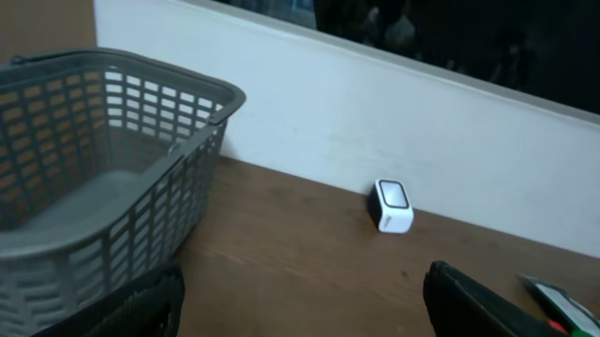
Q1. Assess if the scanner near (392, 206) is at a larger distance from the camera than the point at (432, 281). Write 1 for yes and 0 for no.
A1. 1

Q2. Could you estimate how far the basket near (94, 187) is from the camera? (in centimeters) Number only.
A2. 60

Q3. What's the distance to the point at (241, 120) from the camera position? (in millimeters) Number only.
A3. 799

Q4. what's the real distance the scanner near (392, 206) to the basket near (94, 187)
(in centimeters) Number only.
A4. 65

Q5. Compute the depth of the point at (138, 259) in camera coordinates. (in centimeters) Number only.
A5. 35

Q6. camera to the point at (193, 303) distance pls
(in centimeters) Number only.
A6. 48

